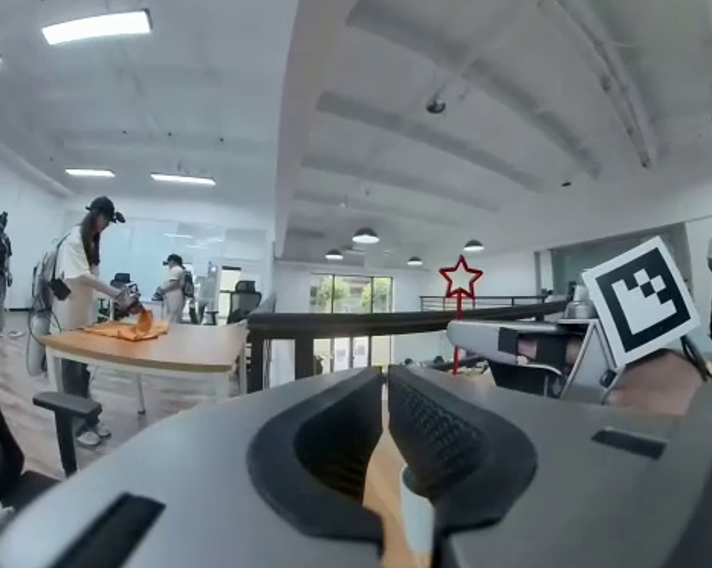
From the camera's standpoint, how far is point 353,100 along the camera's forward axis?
2.72 metres

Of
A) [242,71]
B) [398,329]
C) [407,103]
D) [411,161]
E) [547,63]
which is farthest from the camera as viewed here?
[411,161]

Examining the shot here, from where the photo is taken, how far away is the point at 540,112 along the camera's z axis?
2.20m

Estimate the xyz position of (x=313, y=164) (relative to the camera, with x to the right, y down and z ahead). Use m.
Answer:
(-0.920, -2.442, 4.363)

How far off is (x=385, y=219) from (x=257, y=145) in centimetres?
437.2

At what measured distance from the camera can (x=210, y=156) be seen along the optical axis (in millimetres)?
4065

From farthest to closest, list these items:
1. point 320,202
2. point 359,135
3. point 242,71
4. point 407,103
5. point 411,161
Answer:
point 320,202 → point 411,161 → point 359,135 → point 407,103 → point 242,71

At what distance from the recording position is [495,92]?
2.01 m

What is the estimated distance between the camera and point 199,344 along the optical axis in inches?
50.39

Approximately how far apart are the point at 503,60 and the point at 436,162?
259.4 centimetres

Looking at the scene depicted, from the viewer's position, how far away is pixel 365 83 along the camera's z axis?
2.38 m

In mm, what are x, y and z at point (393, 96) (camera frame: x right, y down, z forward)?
(471, -2647, 2602)

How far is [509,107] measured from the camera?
215.0cm

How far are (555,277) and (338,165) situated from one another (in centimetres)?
618.7

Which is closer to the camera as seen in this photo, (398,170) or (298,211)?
(398,170)

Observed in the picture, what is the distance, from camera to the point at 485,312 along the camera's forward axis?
3.428ft

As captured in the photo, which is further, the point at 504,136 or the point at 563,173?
the point at 563,173

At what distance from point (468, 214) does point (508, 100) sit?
4637 millimetres

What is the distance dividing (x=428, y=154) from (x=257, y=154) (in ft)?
11.38

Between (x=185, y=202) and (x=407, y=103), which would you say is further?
(x=185, y=202)

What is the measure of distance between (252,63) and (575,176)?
6.89 m

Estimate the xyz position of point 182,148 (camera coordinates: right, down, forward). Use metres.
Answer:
(-3.645, -2.581, 3.719)

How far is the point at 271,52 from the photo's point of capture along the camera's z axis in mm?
1905
